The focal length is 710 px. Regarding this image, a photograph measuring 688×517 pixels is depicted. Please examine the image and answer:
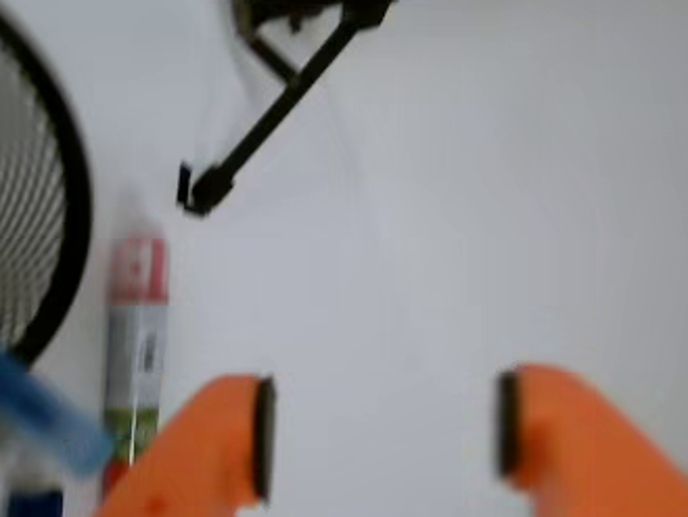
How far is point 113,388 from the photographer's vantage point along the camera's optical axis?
0.930ft

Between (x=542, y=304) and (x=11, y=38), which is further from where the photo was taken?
(x=542, y=304)

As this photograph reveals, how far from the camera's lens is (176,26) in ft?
1.117

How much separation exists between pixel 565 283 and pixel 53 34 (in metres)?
0.357

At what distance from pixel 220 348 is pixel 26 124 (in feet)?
0.706

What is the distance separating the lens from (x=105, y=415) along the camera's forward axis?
0.939ft

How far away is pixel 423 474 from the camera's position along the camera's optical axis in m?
0.564

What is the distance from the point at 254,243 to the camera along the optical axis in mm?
382

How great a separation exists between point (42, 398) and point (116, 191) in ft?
0.633

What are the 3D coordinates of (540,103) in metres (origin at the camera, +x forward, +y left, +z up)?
(0.424, -0.119, 0.094)

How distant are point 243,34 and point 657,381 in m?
0.371

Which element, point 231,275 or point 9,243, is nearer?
point 9,243

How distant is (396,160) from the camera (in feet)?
1.571

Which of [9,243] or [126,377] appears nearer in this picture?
[9,243]

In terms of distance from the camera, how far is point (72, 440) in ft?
0.378

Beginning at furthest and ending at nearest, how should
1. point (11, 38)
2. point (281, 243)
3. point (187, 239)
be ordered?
point (281, 243) > point (187, 239) > point (11, 38)

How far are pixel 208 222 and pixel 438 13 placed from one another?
0.617 feet

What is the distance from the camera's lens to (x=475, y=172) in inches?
18.29

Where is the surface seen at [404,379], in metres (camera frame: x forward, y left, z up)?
(0.542, -0.046, -0.091)

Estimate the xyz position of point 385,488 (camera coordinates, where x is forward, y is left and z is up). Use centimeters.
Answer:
(50.8, -2.9, -16.0)

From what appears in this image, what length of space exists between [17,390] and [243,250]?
0.259 meters

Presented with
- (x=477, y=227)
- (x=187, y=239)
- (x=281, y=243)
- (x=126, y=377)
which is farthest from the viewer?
(x=477, y=227)

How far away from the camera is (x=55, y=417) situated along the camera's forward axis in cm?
11.7
